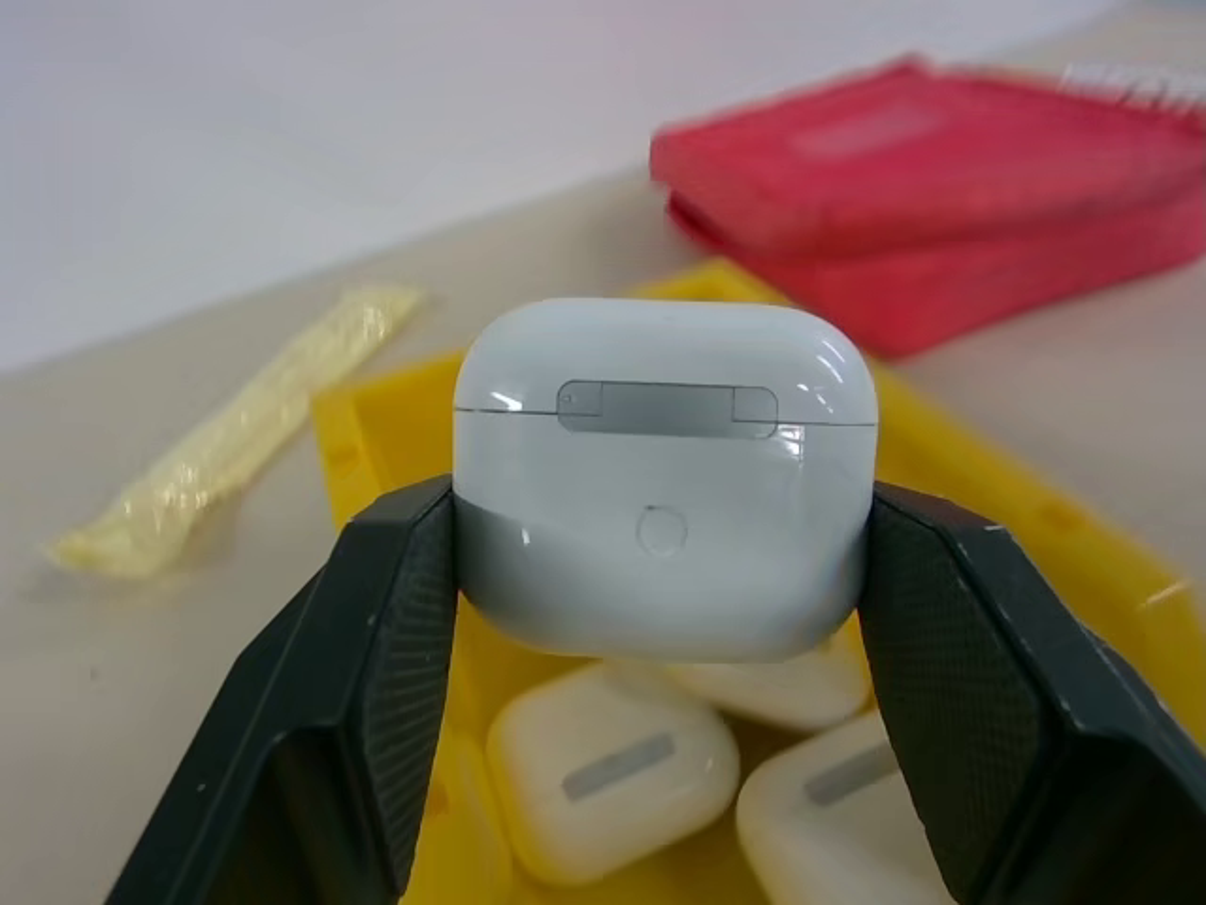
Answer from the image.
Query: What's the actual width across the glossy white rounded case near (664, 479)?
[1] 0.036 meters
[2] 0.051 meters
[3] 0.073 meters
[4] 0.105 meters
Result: 2
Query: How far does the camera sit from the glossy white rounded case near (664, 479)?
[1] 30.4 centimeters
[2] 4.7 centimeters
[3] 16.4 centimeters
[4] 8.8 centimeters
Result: 4
